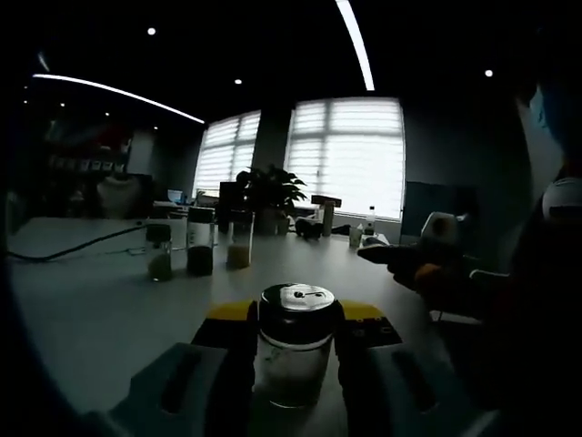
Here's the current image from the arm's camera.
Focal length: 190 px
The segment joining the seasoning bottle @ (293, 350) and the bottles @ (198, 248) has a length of 27.6 centimeters.
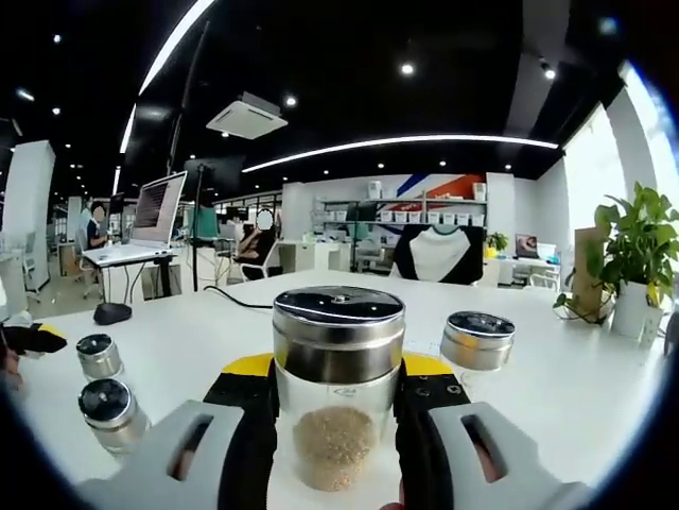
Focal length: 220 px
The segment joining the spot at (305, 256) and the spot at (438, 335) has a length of 310.8 centimeters.
